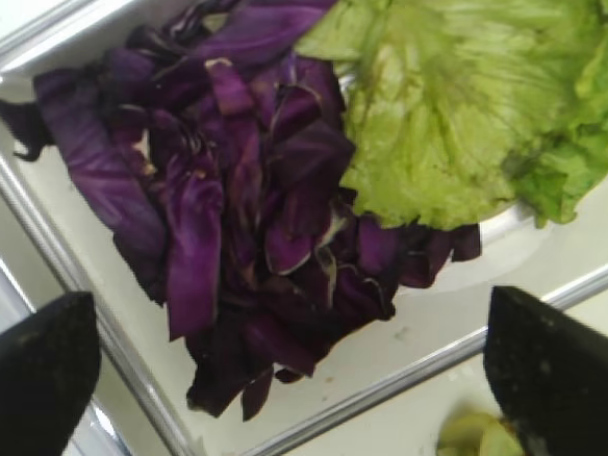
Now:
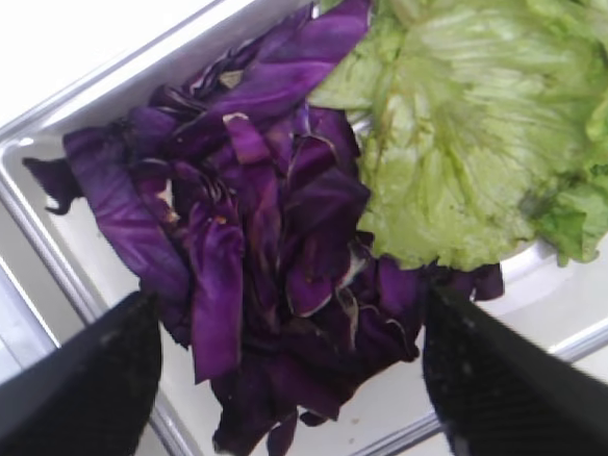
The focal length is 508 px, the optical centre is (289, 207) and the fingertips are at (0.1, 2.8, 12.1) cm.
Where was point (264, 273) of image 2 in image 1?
[243, 230]
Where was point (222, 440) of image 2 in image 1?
[196, 397]
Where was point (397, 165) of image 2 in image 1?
[383, 119]
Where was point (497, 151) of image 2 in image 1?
[483, 109]
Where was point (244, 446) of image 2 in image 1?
[218, 402]
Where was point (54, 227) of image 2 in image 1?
[23, 175]
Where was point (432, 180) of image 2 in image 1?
[418, 137]
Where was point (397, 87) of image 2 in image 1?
[388, 37]
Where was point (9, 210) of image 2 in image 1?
out of view
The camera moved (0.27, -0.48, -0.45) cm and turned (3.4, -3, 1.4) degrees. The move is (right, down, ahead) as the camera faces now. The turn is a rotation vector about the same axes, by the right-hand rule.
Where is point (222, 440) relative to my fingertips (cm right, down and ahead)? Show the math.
Match in image 1: (196, 397)
Lens distortion: small, but there's too little parallax to triangulate reliably
Depth by eye ≈ 16.3 cm
Right of the camera = (x - centre x) * depth / focal length = (222 - 289) * 16.3 / 508 = -2.1 cm
Down from the camera = (y - centre y) * depth / focal length = (440 - 207) * 16.3 / 508 = 7.5 cm
Offset = (right, down, depth) - fingertips = (-2.1, 7.5, 16.3) - (0.1, 2.8, 12.1) = (-2.2, 4.7, 4.2) cm
Between the fingers? no
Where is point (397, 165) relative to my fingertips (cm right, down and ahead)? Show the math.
Match in image 1: (383, 119)
Lens distortion: small, but there's too little parallax to triangulate reliably
Depth by eye ≈ 15.6 cm
Right of the camera = (x - centre x) * depth / focal length = (397 - 289) * 15.6 / 508 = 3.3 cm
Down from the camera = (y - centre y) * depth / focal length = (165 - 207) * 15.6 / 508 = -1.3 cm
Offset = (right, down, depth) - fingertips = (3.3, -1.3, 15.6) - (0.1, 2.8, 12.1) = (3.2, -4.1, 3.5) cm
Between the fingers? no
